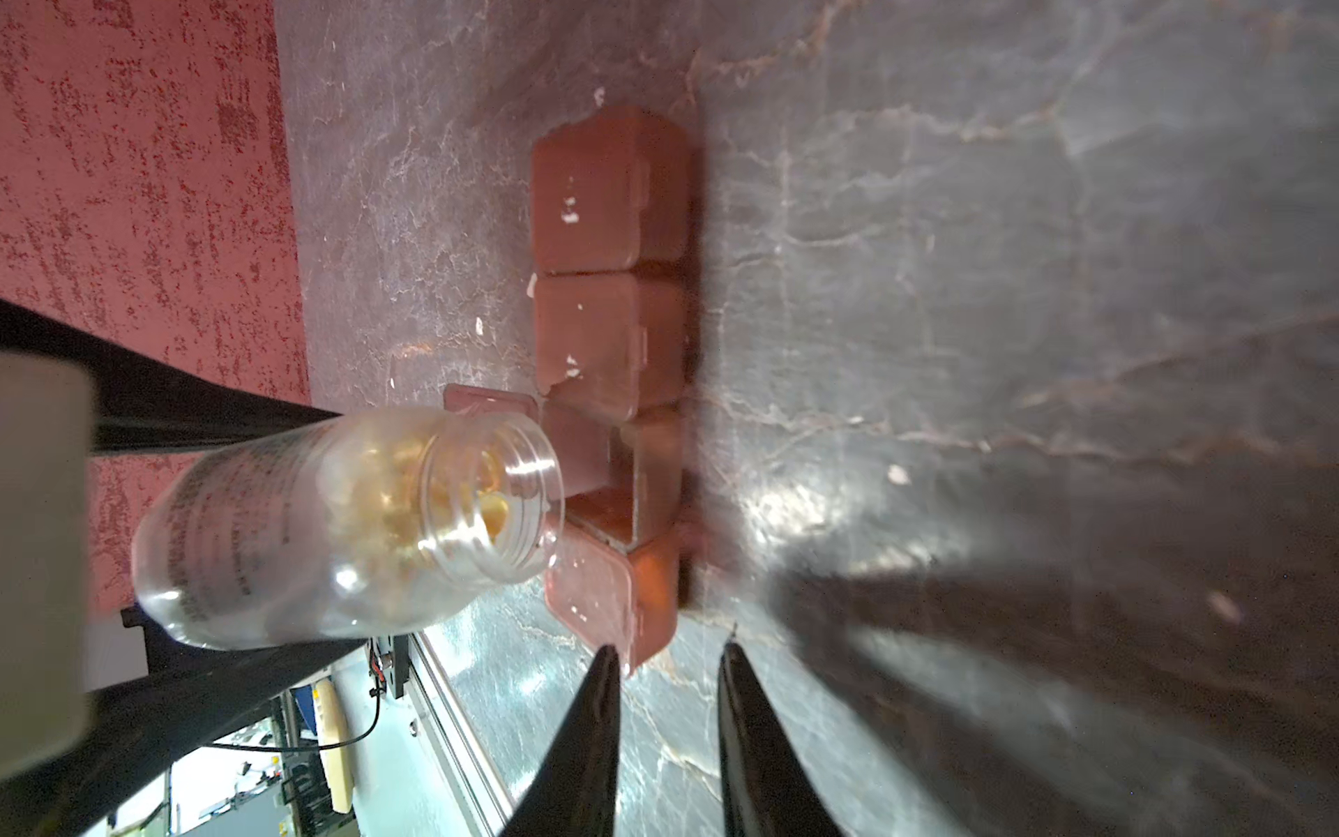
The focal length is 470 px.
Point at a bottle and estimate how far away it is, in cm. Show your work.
Position in the image: (341, 527)
Edges: (132, 549), (562, 501)
Size in the image = sqrt((562 - 132)**2 + (549 - 501)**2) = 433 px
Real size ~ 9.4 cm
Distance = focal length * real size / size in the image = 470 * 9.4 / 433 = 10.2 cm
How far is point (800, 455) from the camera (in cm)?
9.4
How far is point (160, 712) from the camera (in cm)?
9.0
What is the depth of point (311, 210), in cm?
42.9
